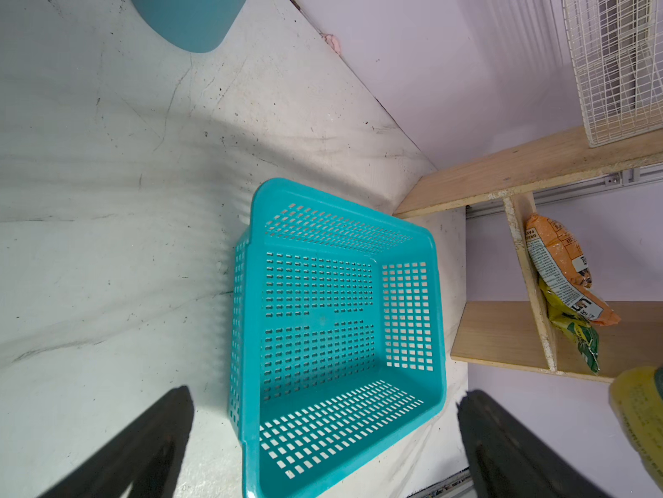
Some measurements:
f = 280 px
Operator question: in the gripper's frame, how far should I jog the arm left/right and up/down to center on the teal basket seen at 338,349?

1.1 cm to the right, then 23.6 cm down

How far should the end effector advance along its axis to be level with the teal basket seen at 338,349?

About 25.2 cm

